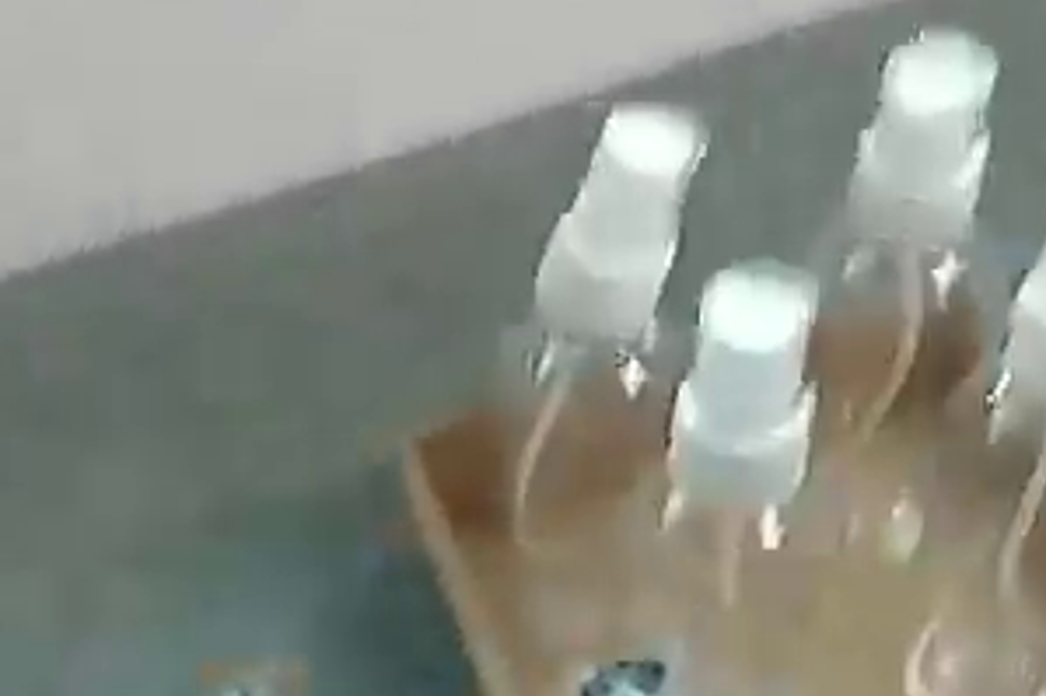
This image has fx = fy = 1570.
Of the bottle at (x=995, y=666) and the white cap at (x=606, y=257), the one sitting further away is the bottle.
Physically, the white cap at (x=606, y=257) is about 4.4 centimetres in length.
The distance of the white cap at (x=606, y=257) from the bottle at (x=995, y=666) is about 15.0 centimetres.
